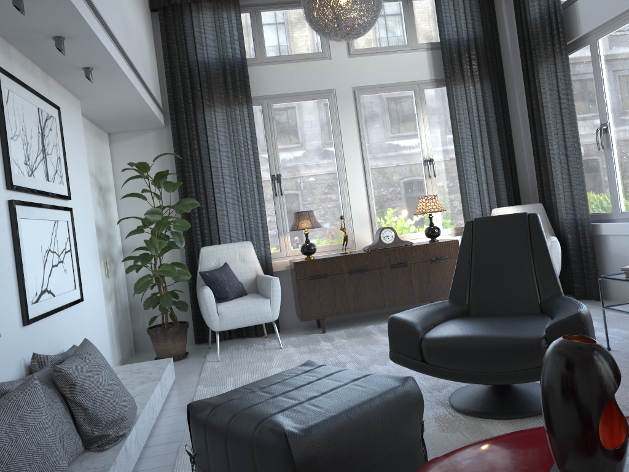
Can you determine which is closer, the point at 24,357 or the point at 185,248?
the point at 24,357

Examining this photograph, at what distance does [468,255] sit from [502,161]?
2.47 meters

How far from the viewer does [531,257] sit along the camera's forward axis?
2.65m

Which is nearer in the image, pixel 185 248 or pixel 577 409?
pixel 577 409

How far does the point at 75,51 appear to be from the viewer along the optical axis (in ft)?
8.80

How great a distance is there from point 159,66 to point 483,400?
12.5ft

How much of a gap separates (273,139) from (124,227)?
4.93 feet

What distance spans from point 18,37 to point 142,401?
177 cm

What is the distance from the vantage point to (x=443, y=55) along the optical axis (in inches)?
195

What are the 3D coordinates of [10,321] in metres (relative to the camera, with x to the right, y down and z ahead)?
(-1.19, 0.42, 2.13)

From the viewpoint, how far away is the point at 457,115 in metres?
4.97

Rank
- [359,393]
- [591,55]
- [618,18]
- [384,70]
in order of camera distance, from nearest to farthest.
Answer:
[359,393]
[618,18]
[591,55]
[384,70]

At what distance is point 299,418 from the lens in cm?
151

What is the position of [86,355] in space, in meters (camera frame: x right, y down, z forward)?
(-0.95, 0.59, 2.28)

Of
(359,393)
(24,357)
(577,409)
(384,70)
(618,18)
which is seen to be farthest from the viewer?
(384,70)

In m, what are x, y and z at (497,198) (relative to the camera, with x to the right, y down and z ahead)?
(1.67, -0.14, 4.99)

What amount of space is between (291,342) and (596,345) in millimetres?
3348

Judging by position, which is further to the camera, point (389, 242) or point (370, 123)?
point (370, 123)

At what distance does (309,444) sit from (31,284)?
1532 millimetres

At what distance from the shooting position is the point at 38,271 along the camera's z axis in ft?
7.96

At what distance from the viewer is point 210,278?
4131 mm

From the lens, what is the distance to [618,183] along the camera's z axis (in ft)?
13.5

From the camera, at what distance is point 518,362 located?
212 centimetres
